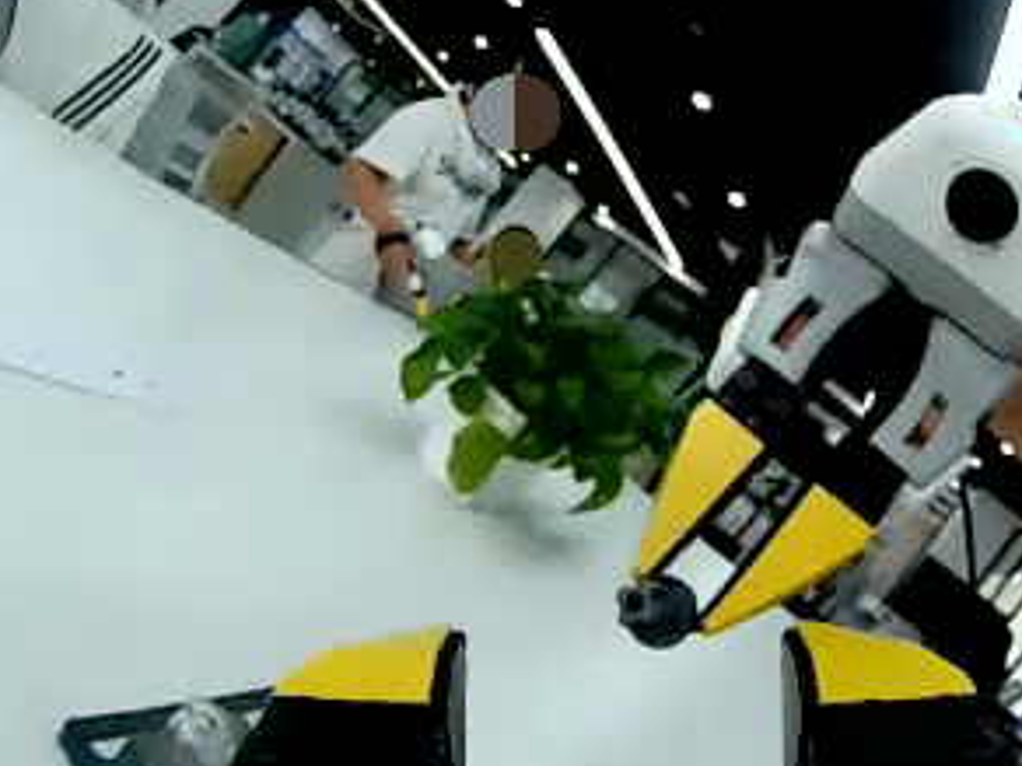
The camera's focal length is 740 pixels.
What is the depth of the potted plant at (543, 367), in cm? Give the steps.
Real span ≈ 23.0 cm
Opposite edges: (529, 478), (555, 284)
Apparent span = √((555 - 529)² + (478 - 284)²) = 196 px
Depth = focal length · real span / apparent span = 740 · 23.0 / 196 = 86.8 cm
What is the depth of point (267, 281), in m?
1.06
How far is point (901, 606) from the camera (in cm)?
308.8
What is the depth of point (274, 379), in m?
0.73
